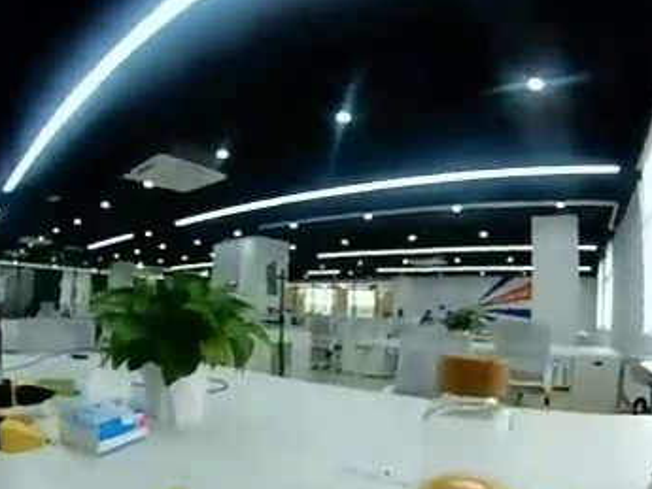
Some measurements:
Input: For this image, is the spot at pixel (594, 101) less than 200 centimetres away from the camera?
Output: No.
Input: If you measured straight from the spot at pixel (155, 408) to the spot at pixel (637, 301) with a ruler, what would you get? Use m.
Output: It comes to 4.390 metres.
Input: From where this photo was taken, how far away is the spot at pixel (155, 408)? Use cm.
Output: The spot at pixel (155, 408) sits about 74.3 centimetres away.
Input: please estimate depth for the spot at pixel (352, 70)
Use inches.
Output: Somewhere near 116.5 inches.
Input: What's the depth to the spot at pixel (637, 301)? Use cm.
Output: The depth is 324.0 centimetres.
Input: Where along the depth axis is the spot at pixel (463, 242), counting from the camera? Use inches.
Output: Looks like 198.9 inches.
